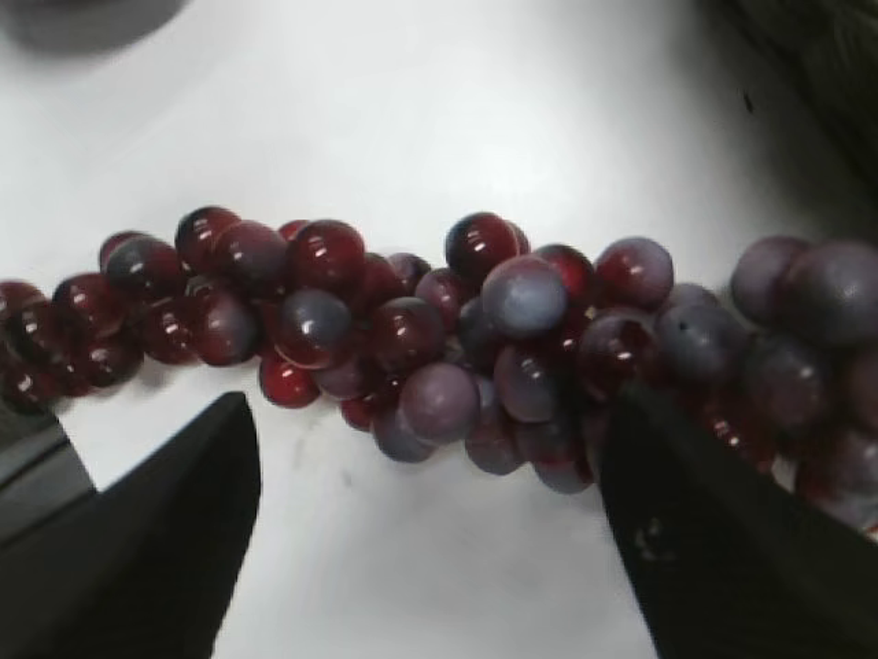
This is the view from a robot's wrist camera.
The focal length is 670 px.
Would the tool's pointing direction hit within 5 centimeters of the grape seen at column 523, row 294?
Yes

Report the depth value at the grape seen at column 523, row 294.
Roughly 12.9 centimeters from the viewpoint.

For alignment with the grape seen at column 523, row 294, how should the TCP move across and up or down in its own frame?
Shift 1.7 centimeters right and 2.2 centimeters up.

